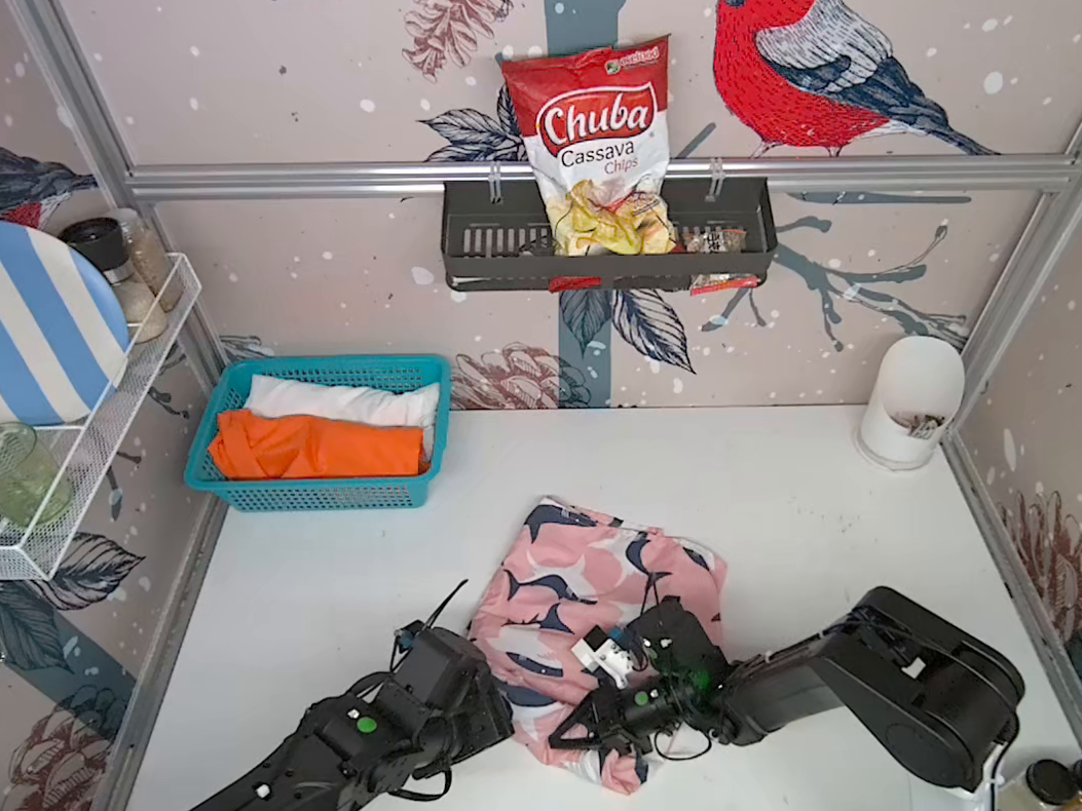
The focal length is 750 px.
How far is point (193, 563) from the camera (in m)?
1.128
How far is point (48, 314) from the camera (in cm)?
76.7
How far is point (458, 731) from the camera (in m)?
0.721
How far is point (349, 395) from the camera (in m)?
1.176
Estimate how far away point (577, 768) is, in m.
0.838
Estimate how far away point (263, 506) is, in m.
1.095
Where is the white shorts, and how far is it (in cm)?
(416, 410), 113.9 cm
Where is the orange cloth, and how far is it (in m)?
(244, 443), 1.081 m
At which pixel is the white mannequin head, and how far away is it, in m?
(921, 377), 1.121 m
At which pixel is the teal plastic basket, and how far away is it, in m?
(341, 432), 1.118 m
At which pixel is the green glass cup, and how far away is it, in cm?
(4, 464), 72.0 cm
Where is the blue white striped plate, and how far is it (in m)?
(13, 324), 0.743 m
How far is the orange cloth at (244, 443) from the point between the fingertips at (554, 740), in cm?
60.9
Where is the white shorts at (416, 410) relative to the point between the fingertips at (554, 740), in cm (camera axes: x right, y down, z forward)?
-21.1, -41.1, 26.3
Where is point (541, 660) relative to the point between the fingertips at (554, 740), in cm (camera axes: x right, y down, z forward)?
-1.7, -7.8, 6.5
